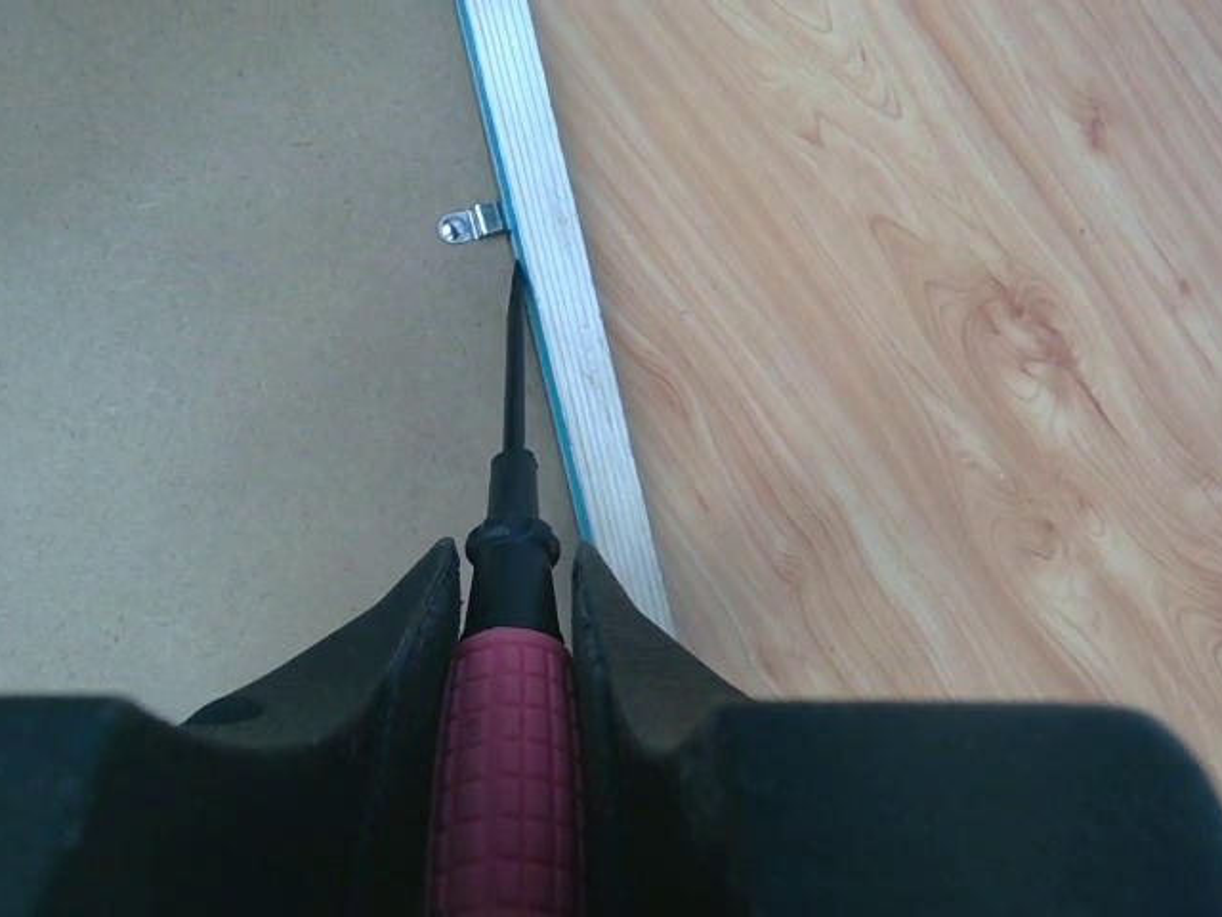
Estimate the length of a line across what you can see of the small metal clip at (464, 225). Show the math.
True size ≈ 1.6 cm
Edge pixels: (440, 233), (502, 214)
Apparent size = sqrt((502 - 440)^2 + (233 - 214)^2) = 65 px
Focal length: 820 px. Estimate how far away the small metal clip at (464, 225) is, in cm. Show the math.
Distance from the camera = focal length * true size / apparent size = 820 * 1.6 / 65 = 20.2 cm
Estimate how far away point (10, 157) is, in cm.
18.3
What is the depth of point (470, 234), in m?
0.20
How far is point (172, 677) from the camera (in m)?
0.18
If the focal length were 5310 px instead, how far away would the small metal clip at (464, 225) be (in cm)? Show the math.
Distance from the camera = focal length * true size / apparent size = 5310 * 1.6 / 65 = 130.7 cm
